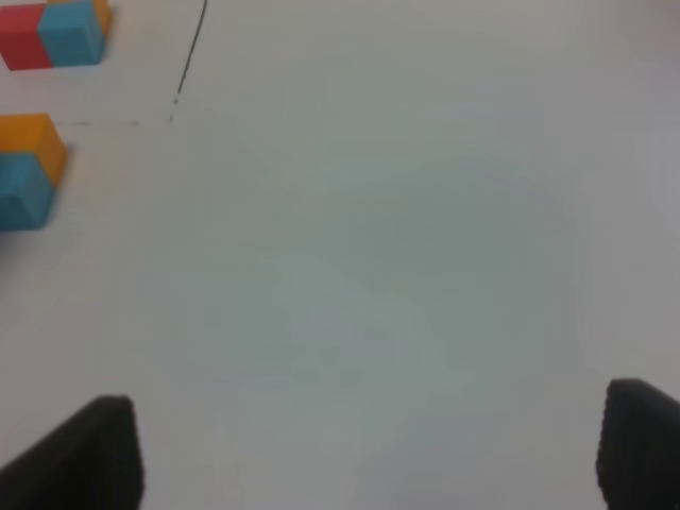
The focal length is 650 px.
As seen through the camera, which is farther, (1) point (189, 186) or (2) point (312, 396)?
(1) point (189, 186)

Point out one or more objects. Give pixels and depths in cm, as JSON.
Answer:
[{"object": "orange cube", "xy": [31, 137], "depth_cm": 42.3}]

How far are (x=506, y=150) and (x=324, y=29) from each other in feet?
0.657

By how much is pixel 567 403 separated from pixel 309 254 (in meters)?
0.172

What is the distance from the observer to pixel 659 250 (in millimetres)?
404

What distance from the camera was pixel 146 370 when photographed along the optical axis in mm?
356

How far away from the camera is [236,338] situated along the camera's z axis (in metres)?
0.368

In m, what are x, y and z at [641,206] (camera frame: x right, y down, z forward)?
(0.195, -0.032, 0.427)

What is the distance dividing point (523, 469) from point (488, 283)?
0.368 feet

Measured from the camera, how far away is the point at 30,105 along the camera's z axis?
1.619 ft

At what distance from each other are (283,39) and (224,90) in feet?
0.258

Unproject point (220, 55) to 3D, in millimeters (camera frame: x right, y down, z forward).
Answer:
(-99, -163, 531)

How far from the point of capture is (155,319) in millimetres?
376

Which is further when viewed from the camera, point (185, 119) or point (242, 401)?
point (185, 119)

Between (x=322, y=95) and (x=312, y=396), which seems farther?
(x=322, y=95)

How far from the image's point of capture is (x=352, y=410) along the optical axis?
342 millimetres

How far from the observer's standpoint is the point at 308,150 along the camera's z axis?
1.521 ft

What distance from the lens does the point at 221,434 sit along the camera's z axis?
1.095 ft
